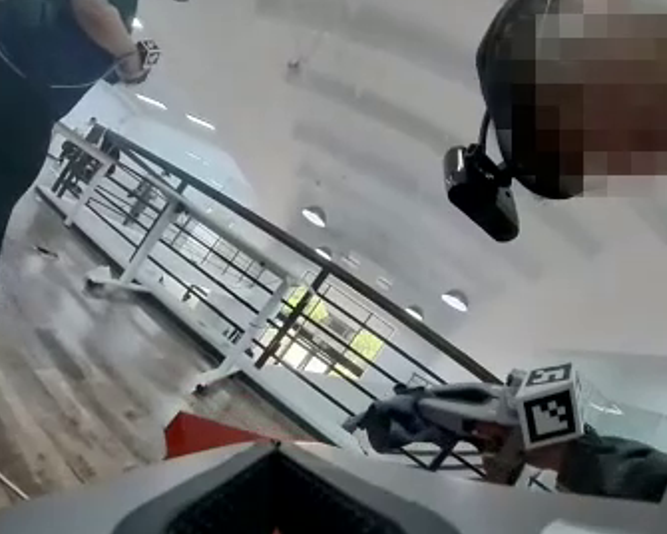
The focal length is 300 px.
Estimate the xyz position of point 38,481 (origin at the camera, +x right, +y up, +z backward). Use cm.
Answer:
(-63.1, -47.0, -36.3)

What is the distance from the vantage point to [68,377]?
726mm

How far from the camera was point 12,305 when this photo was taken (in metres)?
0.769

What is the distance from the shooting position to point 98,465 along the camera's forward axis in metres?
0.535

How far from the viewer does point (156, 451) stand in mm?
751

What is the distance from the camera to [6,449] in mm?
355

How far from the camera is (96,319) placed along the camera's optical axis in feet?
3.952

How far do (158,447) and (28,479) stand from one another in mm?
457

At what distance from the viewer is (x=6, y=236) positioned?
1.144m

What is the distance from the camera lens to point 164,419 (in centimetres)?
92.9

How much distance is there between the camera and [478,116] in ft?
10.744

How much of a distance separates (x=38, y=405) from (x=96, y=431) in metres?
0.190

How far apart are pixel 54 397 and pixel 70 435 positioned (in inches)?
6.14

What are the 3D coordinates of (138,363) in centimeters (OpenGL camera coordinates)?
(-89.4, -44.2, -115.6)

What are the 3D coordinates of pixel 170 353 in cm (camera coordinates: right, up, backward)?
(-91.8, -48.8, -149.2)
